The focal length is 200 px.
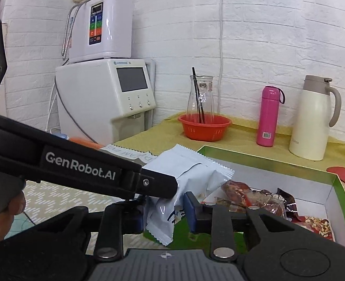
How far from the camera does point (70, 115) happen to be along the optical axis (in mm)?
836

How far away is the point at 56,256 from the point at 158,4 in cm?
94.1

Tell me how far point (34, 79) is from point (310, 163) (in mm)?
1210

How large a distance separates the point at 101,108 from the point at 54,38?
0.560 metres

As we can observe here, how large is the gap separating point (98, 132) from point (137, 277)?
78.5 cm

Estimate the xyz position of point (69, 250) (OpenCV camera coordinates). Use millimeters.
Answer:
(-33, 35, 51)

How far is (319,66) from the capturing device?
52.1cm

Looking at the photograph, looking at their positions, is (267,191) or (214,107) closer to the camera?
(267,191)

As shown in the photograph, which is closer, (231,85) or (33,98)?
(231,85)

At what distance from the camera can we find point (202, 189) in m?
0.145

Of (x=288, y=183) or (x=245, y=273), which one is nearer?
(x=245, y=273)

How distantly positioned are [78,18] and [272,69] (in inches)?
32.18

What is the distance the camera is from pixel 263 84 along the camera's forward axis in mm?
646

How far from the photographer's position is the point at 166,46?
0.784m

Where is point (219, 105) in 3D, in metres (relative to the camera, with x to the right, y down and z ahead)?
(0.181, -0.135, 0.751)

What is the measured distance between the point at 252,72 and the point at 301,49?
21.3 cm

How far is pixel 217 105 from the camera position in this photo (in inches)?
29.67

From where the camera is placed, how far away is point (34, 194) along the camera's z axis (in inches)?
12.25

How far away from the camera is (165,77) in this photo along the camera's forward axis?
827 mm

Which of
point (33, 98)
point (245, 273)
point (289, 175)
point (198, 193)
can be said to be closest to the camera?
point (245, 273)

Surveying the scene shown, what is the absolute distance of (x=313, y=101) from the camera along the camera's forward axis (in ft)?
1.586

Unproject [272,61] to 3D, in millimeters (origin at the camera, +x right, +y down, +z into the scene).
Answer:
(352, -280, 606)

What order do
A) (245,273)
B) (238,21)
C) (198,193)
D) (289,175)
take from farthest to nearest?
(238,21) → (289,175) → (198,193) → (245,273)
